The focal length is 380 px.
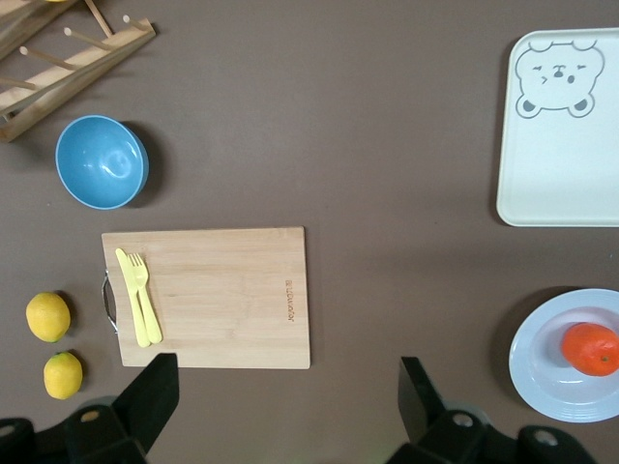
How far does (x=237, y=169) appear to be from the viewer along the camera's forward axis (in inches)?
22.73

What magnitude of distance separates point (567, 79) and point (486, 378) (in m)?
0.467

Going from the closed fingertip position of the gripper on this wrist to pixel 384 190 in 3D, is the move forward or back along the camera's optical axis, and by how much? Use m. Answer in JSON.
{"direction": "forward", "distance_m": 0.401}

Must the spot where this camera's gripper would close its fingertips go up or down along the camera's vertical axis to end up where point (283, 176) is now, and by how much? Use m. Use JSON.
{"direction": "up", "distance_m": 0.154}

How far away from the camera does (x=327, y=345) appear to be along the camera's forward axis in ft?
2.044

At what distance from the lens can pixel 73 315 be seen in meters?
0.652

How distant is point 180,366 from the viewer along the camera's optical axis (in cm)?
64.2

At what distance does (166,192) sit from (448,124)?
1.447 feet

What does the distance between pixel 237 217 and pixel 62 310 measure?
339mm

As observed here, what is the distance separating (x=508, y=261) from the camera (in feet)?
1.875

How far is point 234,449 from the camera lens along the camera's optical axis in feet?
2.225

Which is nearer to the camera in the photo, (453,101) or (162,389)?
(162,389)

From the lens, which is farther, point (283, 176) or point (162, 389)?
point (283, 176)

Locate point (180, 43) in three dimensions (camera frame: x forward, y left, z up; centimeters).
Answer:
(54.6, 19.4, 28.4)

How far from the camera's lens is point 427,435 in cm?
10.1

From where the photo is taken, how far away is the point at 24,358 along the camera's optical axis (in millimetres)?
678

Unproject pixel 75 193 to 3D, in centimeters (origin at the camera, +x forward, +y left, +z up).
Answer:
(55.8, 35.5, 6.4)

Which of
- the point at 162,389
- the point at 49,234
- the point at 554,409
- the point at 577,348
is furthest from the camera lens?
the point at 49,234

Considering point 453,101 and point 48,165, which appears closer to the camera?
point 453,101

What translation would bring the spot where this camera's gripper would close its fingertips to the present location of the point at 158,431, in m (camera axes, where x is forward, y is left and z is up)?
(-0.034, 0.044, -0.006)

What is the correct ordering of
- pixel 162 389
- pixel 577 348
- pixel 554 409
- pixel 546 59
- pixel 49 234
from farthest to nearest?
1. pixel 49 234
2. pixel 554 409
3. pixel 577 348
4. pixel 546 59
5. pixel 162 389

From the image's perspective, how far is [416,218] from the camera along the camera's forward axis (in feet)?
1.869

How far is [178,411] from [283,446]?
0.200 m

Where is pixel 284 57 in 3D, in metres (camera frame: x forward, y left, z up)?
(0.539, 0.040, 0.258)

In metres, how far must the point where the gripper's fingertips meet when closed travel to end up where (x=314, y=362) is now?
0.490

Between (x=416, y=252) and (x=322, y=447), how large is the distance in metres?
0.387

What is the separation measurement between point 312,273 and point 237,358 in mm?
196
